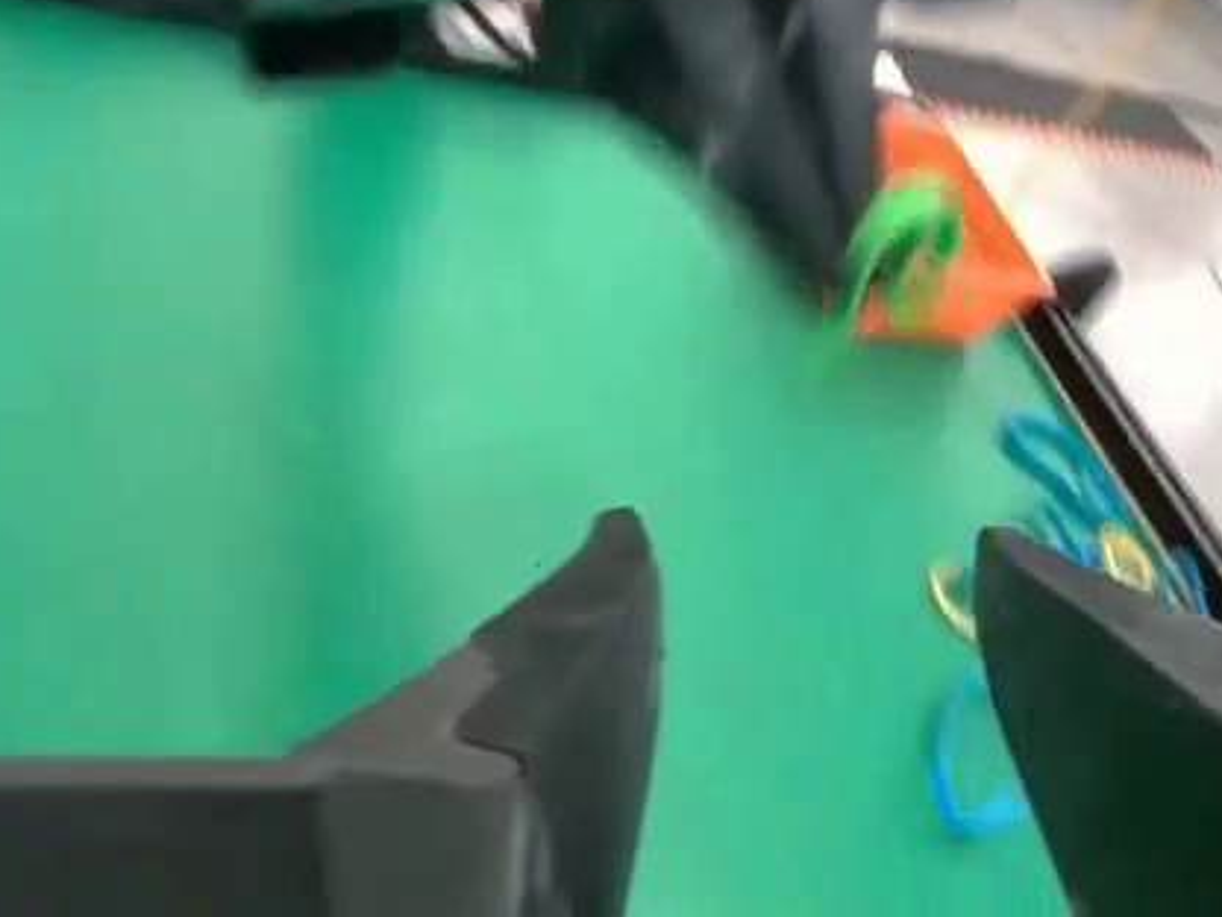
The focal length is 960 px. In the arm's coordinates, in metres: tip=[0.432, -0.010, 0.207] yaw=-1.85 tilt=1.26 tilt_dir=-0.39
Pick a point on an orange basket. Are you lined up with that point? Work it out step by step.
Orange basket: pixel (994, 286)
Spot straight below the gripper: below the image
Error right in the image ~ 0.170 m
Error up in the image ~ 0.333 m
Image right, in the arm's axes = (cos(yaw), sin(yaw)) = (cos(-1.85), sin(-1.85)) = (-0.276, -0.961)
Image up, in the arm's axes = (-sin(yaw), cos(yaw)) = (0.961, -0.276)
Move = error right * image right + error up * image up = 0.170 * (-0.276, -0.961) + 0.333 * (0.961, -0.276) = (0.273, -0.255) m
Goal = tip + move = (0.432, -0.010) + (0.273, -0.255) = (0.705, -0.265) m
Length of the move = sqrt(0.273**2 + (-0.255)**2) = 0.374 m
Lined up (within 0.02 m)? 0.374 >= 0.02, so no
